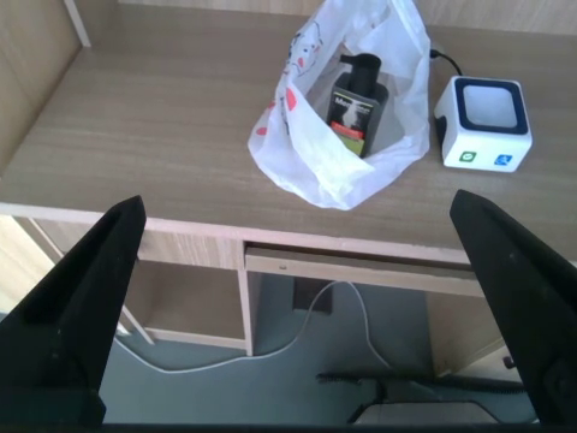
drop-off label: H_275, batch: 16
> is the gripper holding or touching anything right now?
No, it's empty
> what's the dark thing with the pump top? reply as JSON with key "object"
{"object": "pump bottle"}
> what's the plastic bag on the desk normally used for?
Carrying items
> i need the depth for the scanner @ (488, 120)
About 508 millimetres
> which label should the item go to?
H_275
